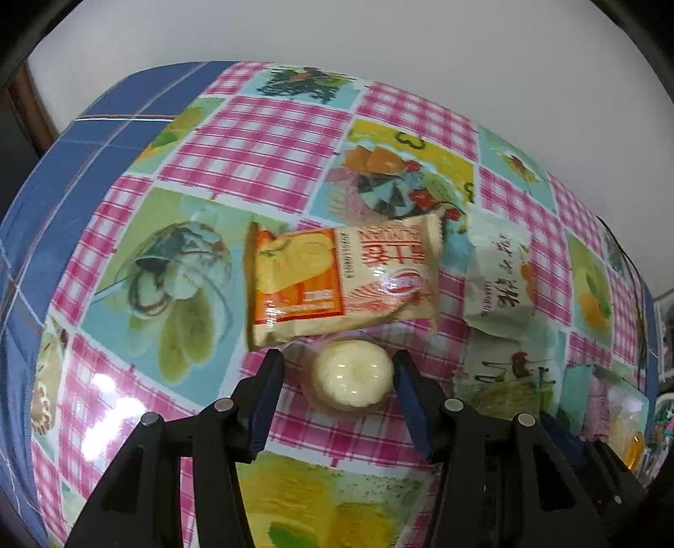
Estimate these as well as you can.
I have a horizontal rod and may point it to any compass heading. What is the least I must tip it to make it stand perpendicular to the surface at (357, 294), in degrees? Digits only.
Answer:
75
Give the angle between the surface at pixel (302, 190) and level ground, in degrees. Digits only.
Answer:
0
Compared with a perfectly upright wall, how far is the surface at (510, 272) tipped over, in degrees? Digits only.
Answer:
87
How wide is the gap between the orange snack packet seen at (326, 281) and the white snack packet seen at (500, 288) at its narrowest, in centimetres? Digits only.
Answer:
3
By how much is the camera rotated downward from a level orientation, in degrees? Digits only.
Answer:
68
